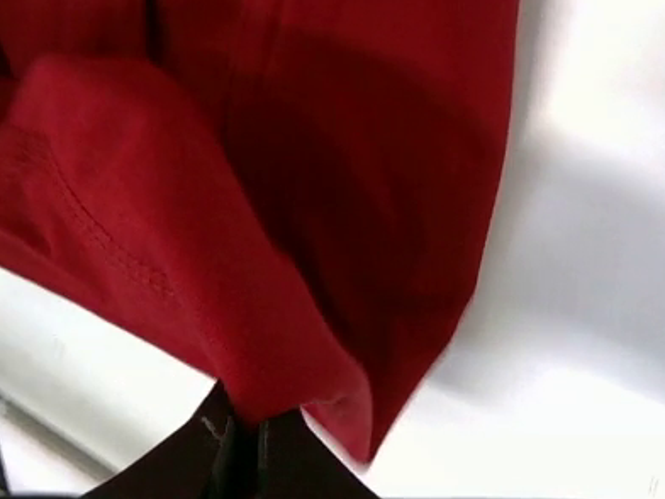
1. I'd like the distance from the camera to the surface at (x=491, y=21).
0.175 metres.
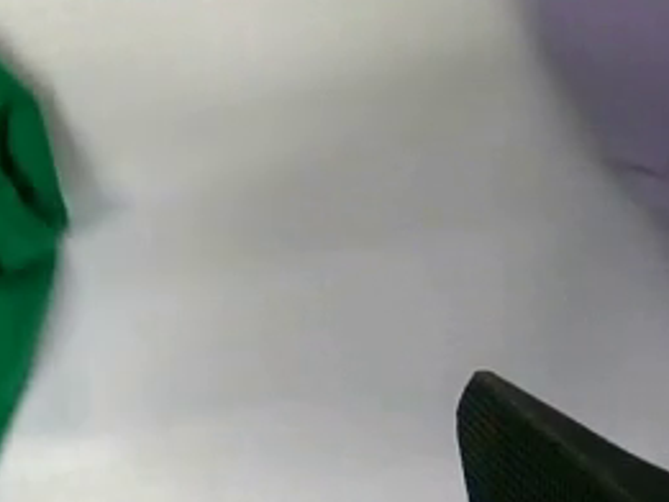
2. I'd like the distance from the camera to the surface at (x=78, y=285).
0.237 metres.
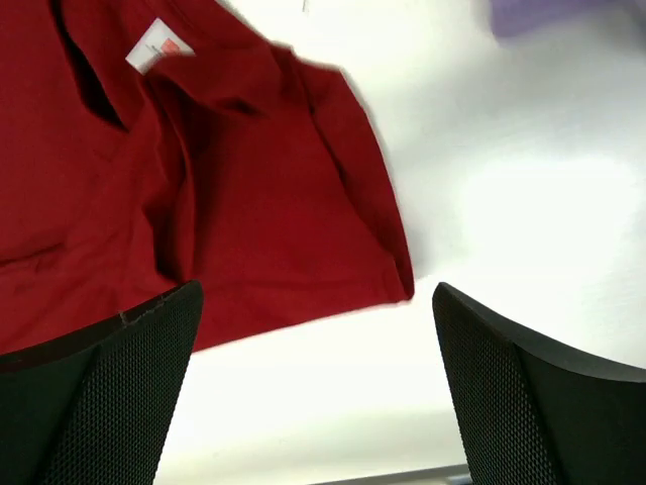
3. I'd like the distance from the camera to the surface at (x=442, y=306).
0.137 metres.
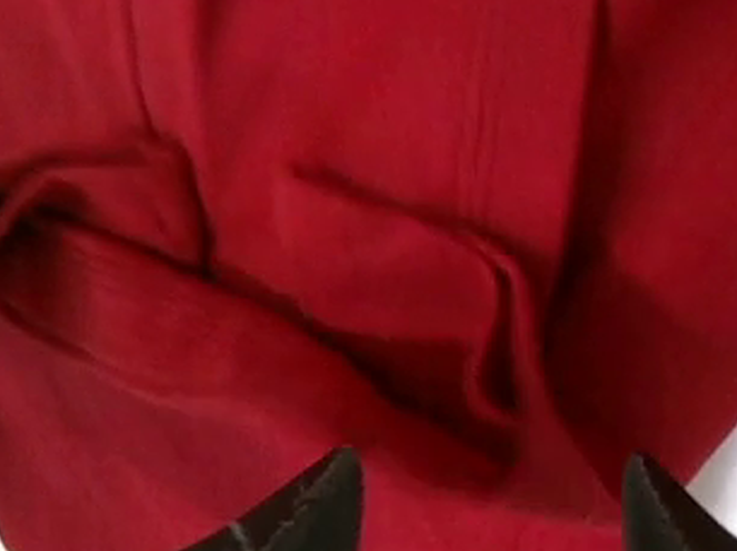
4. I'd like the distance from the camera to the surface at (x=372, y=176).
0.219 metres.
